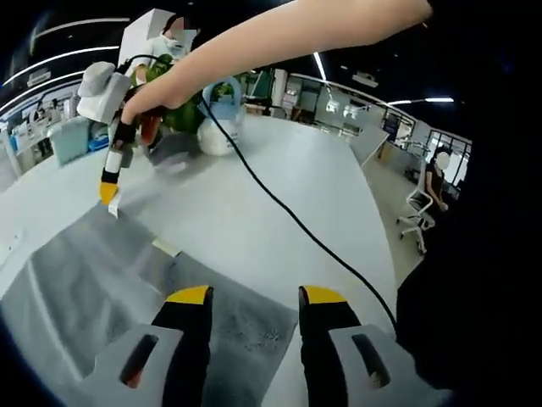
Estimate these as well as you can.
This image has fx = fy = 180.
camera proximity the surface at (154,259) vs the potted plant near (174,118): surface at (154,259)
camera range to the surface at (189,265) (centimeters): 17
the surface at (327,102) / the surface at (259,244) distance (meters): 6.53
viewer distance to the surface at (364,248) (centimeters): 24
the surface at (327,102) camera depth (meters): 5.17
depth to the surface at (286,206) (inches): 12
